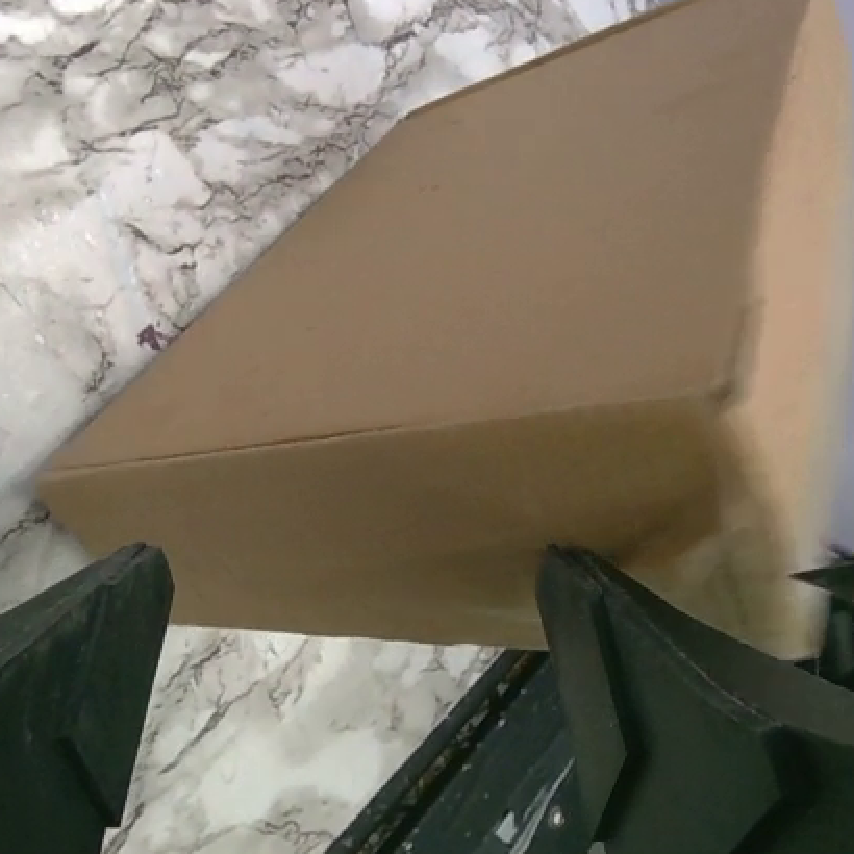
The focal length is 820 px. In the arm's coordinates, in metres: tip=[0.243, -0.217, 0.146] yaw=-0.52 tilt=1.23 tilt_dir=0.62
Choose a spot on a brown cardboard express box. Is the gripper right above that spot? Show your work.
Brown cardboard express box: at (555, 321)
Spot straight below the gripper: (14, 574)
Offset right in the image ~ 0.026 m
Offset up in the image ~ 0.047 m
Image right, in the arm's axes = (cos(yaw), sin(yaw)) = (cos(-0.52), sin(-0.52)) = (0.868, -0.497)
Image up, in the arm's axes = (-sin(yaw), cos(yaw)) = (0.497, 0.868)
Move = offset right * image right + offset up * image up = 0.026 * (0.868, -0.497) + 0.047 * (0.497, 0.868) = (0.046, 0.028) m
Target = tip + move = (0.243, -0.217) + (0.046, 0.028) = (0.289, -0.189) m
Length of the move = sqrt(0.046**2 + 0.028**2) = 0.054 m
Lined up (within 0.02 m)? 0.054 >= 0.02, so no
